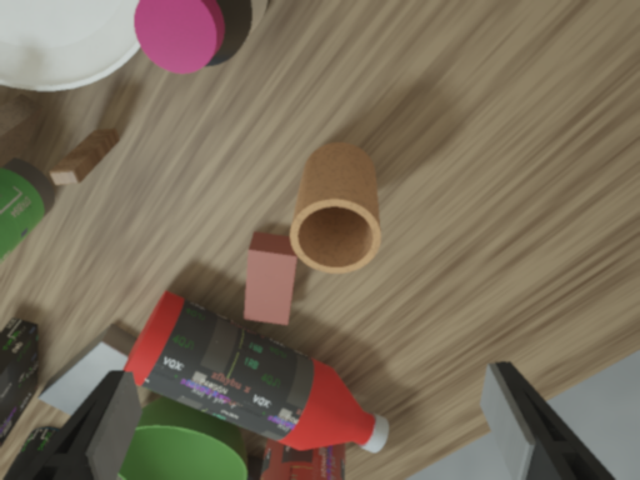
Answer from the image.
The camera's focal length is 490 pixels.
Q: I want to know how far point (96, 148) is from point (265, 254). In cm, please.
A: 12 cm
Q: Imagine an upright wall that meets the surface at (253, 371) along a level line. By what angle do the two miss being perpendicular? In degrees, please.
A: 60°
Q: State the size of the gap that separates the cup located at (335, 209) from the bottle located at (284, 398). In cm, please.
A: 12 cm
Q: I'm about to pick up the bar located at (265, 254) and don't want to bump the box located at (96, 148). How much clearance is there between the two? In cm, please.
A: 10 cm
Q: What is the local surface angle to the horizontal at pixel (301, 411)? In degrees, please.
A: 40°
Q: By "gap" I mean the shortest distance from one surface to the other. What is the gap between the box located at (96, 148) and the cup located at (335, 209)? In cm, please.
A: 12 cm
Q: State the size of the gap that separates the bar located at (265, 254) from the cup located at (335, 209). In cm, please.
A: 3 cm
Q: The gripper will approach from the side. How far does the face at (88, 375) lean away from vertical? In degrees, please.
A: 90°
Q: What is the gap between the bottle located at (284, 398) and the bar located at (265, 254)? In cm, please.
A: 1 cm
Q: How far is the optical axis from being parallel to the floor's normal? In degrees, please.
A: 36°
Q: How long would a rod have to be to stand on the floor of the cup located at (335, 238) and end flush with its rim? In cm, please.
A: 7 cm
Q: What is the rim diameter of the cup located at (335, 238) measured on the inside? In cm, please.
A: 4 cm
